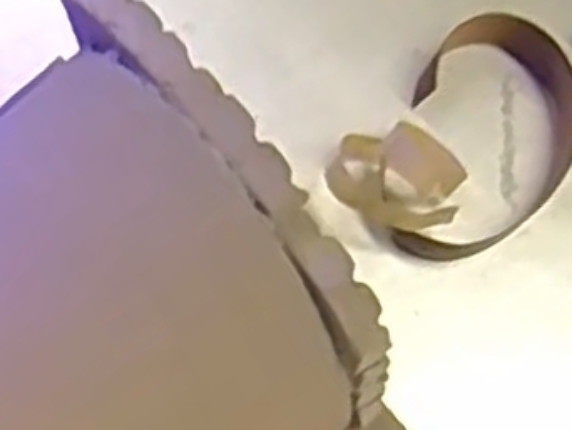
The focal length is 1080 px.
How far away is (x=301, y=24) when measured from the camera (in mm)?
359

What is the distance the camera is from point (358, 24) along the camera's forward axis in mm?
359

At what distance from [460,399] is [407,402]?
16 millimetres

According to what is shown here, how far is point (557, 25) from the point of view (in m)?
0.363

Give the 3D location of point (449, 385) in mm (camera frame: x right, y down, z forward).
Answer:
(49, 52, 329)

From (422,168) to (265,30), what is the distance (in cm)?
7.2

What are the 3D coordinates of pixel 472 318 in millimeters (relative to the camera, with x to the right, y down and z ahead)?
(57, 32, 335)

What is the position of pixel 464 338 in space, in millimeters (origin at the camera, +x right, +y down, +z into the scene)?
(55, 38, 334)

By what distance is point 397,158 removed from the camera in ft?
1.087

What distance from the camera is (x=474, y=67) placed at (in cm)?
35.6

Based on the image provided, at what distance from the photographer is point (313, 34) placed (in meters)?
0.358

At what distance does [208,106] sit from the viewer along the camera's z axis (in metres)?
0.226

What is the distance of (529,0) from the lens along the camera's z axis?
364 millimetres

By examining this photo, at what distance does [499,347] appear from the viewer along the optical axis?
1.095 ft
